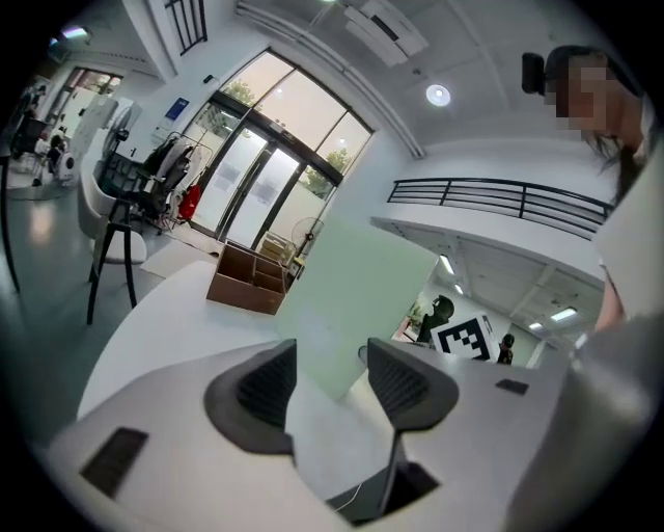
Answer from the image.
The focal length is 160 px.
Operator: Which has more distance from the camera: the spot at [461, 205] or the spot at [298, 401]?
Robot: spot at [461, 205]
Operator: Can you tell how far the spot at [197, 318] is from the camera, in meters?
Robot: 0.243
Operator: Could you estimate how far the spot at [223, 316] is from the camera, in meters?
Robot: 0.296
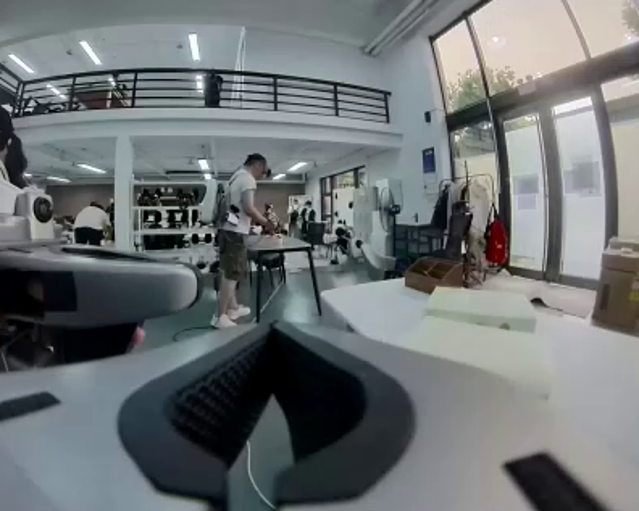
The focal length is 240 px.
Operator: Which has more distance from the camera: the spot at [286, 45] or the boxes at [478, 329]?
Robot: spot at [286, 45]
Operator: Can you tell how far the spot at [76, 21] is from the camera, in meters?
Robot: 1.660
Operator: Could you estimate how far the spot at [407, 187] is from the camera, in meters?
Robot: 4.714
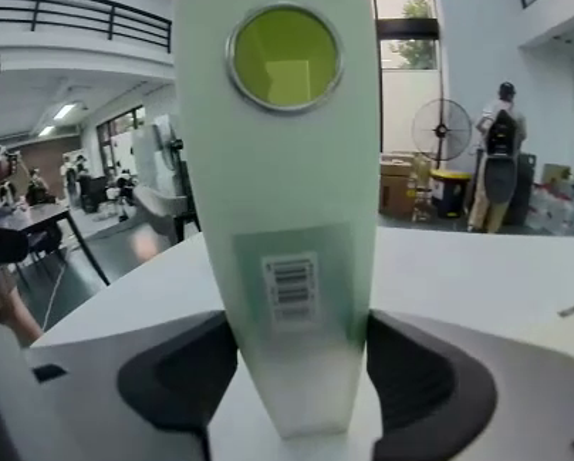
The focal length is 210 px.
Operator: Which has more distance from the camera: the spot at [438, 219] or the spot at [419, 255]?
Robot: spot at [438, 219]
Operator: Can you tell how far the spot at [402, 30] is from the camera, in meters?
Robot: 1.975
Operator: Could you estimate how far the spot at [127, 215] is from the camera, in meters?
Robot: 3.345
